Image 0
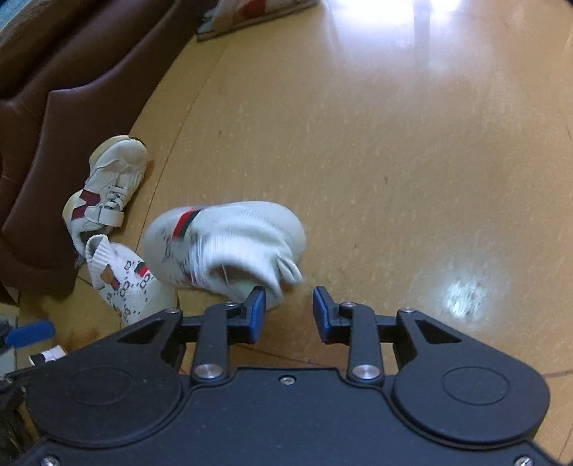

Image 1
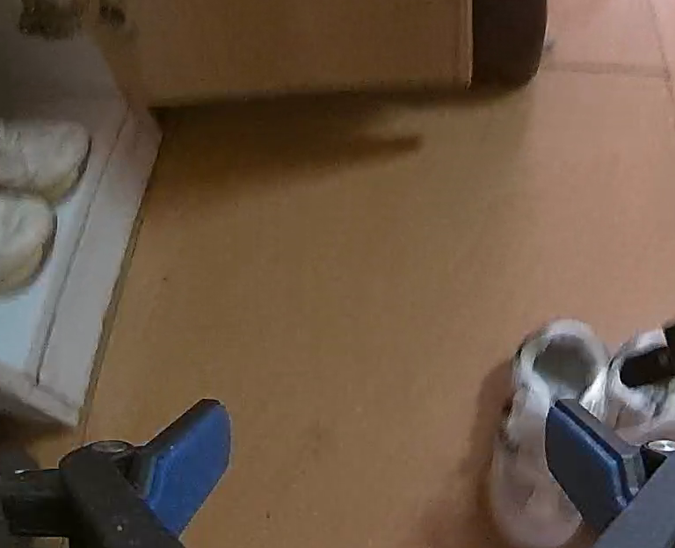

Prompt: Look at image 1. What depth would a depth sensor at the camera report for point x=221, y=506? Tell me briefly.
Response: Along the camera's viewing axis, point x=221, y=506 is 0.453 meters out.

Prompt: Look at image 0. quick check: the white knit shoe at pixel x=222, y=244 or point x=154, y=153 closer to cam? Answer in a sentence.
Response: Of the white knit shoe at pixel x=222, y=244 and point x=154, y=153, nearest the camera position is the white knit shoe at pixel x=222, y=244.

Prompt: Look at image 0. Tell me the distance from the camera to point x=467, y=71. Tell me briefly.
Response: The distance from the camera to point x=467, y=71 is 0.213 meters.

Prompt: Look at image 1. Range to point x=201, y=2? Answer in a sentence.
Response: The estimated depth of point x=201, y=2 from the camera is 0.445 meters.

